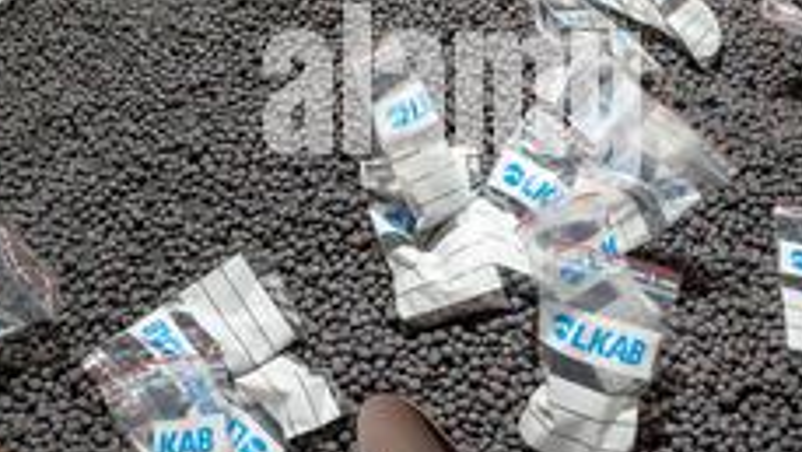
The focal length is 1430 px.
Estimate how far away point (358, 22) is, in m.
1.34
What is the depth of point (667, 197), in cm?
119.6
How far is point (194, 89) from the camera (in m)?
1.31
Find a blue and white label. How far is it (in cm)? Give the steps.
Position in the image: (600, 341)
Endpoints: (544, 320), (656, 359)
Size in pixels = sqrt((656 - 544)^2 + (359 - 320)^2) = 119 px
Actual size ≈ 8.9 cm
Depth = focal length * actual size / size in pixels = 1430 * 8.9 / 119 = 106.9 cm
